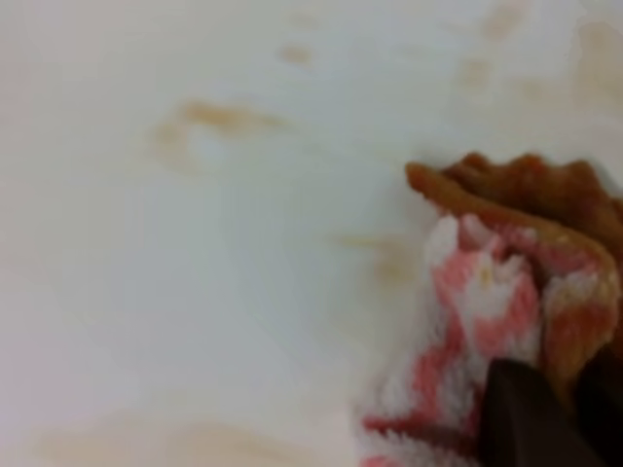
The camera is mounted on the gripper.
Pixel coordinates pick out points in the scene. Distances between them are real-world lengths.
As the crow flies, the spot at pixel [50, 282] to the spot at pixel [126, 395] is 27 mm.
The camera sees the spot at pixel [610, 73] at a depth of 135 mm.
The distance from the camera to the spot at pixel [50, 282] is 120 mm.
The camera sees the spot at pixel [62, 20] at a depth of 124 mm.
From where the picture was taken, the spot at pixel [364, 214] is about 127 mm away.
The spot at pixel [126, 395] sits 119 mm from the camera.
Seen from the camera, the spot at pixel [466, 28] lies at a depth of 133 mm.
